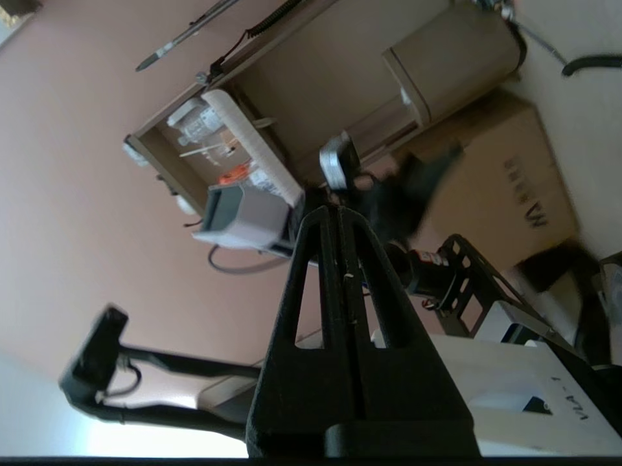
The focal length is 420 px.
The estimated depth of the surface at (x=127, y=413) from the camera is 17.3 inches.
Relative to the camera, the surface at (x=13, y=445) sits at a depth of 73.1 inches.
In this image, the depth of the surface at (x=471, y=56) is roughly 44.2 inches.
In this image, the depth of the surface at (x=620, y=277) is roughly 21.2 inches.
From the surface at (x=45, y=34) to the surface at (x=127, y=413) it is 55.8 inches.
